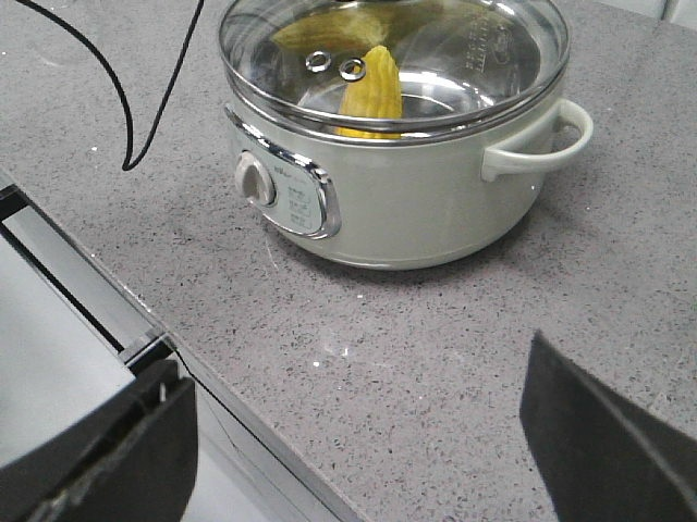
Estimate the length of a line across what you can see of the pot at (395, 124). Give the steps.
Real span ~ 23.1 cm
Edge pixels: (231, 134), (590, 134)
Span in pixels = 590 - 231 = 359 px
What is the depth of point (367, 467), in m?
0.322
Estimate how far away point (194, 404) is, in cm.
11.6
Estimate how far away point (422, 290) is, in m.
0.404
